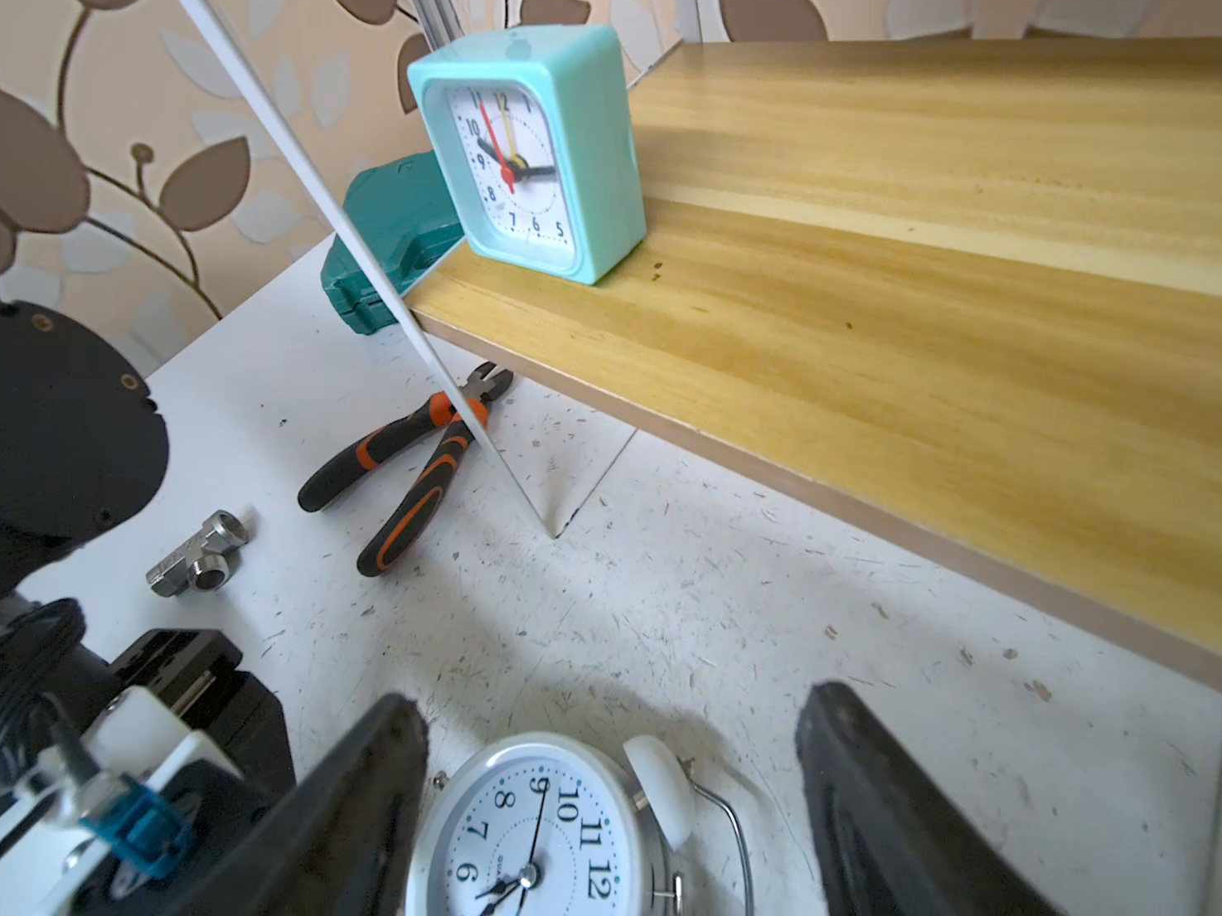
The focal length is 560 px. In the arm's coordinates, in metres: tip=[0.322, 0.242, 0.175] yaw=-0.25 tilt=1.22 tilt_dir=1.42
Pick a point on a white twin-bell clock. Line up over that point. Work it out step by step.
White twin-bell clock: at (534, 836)
Going straight down, the gripper lands at: (711, 855)
Offset right in the picture ≈ -0.056 m
Offset up in the picture ≈ 0.001 m
Picture right, in the arm's axes = (cos(yaw), sin(yaw)) = (cos(-0.25), sin(-0.25)) = (0.969, -0.247)
Picture up, in the arm's axes = (-sin(yaw), cos(yaw)) = (0.247, 0.969)
Move = offset right × picture right + offset up × picture up = -0.056 × (0.969, -0.247) + 0.001 × (0.247, 0.969) = (-0.054, 0.015) m
Target = tip + move = (0.322, 0.242) + (-0.054, 0.015) = (0.268, 0.257) m
Distance to move = √((-0.054)² + 0.015²) = 0.056 m
Lined up already (within 0.02 m)? 0.056 ≥ 0.02, so no
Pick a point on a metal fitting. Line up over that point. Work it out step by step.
Metal fitting: at (200, 554)
Going straight down, the gripper lands at: (711, 855)
Offset right in the picture ≈ -0.303 m
Offset up in the picture ≈ 0.144 m
Picture right, in the arm's axes = (cos(yaw), sin(yaw)) = (cos(-0.25), sin(-0.25)) = (0.969, -0.247)
Picture up, in the arm's axes = (-sin(yaw), cos(yaw)) = (0.247, 0.969)
Move = offset right × picture right + offset up × picture up = -0.303 × (0.969, -0.247) + 0.144 × (0.247, 0.969) = (-0.258, 0.214) m
Target = tip + move = (0.322, 0.242) + (-0.258, 0.214) = (0.064, 0.456) m
Distance to move = √((-0.258)² + 0.214²) = 0.335 m
Lined up already (within 0.02 m)? 0.335 ≥ 0.02, so no
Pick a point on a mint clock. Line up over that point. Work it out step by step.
Mint clock: at (527, 153)
Going straight down, the gripper lands at: (711, 855)
Offset right in the picture ≈ -0.016 m
Offset up in the picture ≈ 0.137 m
Picture right, in the arm's axes = (cos(yaw), sin(yaw)) = (cos(-0.25), sin(-0.25)) = (0.969, -0.247)
Picture up, in the arm's axes = (-sin(yaw), cos(yaw)) = (0.247, 0.969)
Move = offset right × picture right + offset up × picture up = -0.016 × (0.969, -0.247) + 0.137 × (0.247, 0.969) = (0.018, 0.137) m
Target = tip + move = (0.322, 0.242) + (0.018, 0.137) = (0.340, 0.379) m
Distance to move = √(0.018² + 0.137²) = 0.138 m
Lined up already (within 0.02 m)? 0.138 ≥ 0.02, so no
